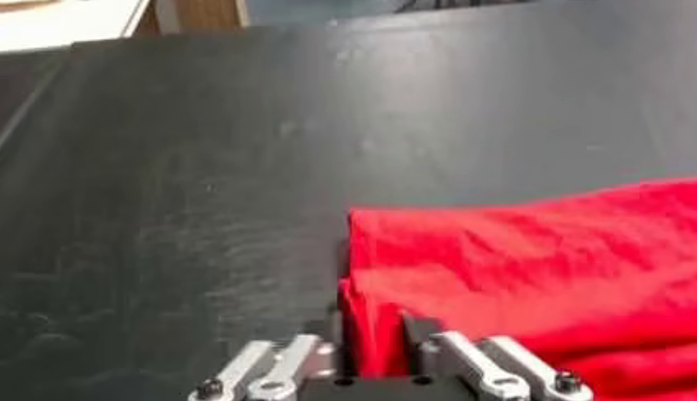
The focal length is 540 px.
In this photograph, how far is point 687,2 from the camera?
2.005 feet

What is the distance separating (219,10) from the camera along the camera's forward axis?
1.071 m

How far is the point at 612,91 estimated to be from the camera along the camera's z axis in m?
0.470

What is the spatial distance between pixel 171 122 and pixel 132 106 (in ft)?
0.173

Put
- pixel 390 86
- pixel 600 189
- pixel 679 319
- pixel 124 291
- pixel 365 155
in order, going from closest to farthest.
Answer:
pixel 679 319 < pixel 124 291 < pixel 600 189 < pixel 365 155 < pixel 390 86

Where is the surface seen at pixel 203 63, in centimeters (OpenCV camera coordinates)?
(-14.8, -14.0, 55.0)

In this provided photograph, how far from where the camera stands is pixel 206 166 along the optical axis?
40.9cm

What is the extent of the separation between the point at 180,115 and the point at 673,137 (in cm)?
40.3

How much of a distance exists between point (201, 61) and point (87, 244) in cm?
26.8

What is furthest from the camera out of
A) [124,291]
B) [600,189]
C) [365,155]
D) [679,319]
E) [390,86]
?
[390,86]

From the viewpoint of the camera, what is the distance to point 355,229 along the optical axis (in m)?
0.316

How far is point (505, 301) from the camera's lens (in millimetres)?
274

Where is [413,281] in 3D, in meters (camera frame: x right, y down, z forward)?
(0.034, 0.043, 0.287)

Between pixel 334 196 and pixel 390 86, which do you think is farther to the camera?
pixel 390 86

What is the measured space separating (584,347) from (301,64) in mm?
381

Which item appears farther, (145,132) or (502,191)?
(145,132)

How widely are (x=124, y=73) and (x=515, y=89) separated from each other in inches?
14.98

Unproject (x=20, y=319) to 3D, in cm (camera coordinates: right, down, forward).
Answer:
(-18.4, 6.7, 30.1)

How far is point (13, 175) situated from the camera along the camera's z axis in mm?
412

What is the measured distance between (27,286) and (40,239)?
1.69 inches

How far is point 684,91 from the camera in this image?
467 mm

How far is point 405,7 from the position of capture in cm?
277.2

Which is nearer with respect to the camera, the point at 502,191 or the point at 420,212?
the point at 420,212
